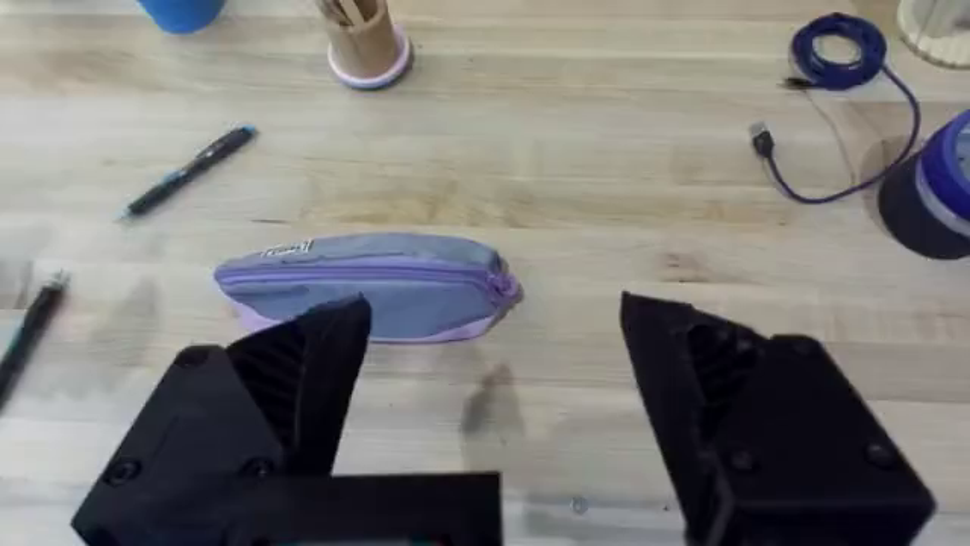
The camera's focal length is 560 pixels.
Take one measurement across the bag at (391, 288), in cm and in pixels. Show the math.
Actual span ≈ 22.8 cm
Edges: (220, 288), (522, 288)
Apparent span = 522 - 220 = 302 px
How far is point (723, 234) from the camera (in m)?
0.483
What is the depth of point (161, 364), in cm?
46.7
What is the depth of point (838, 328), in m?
0.453
